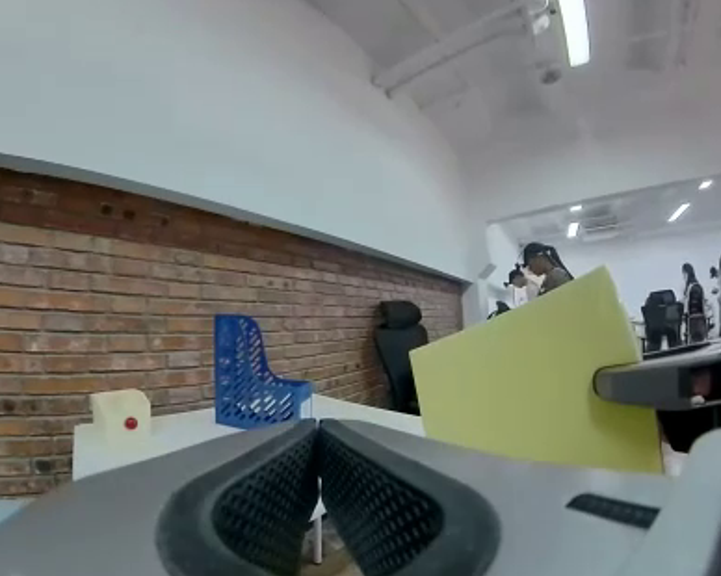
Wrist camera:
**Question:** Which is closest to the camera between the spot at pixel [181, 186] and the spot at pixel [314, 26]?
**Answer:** The spot at pixel [181, 186].

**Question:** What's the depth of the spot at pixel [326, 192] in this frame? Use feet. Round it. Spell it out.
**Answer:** Four feet.

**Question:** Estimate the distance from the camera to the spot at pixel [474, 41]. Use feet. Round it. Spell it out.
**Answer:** Five feet.

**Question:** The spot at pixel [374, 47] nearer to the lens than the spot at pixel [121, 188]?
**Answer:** No.

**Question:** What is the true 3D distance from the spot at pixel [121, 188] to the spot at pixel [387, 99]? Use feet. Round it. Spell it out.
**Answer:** Seven feet.

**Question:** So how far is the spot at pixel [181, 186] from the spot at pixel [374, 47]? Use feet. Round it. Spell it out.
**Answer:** Seven feet.

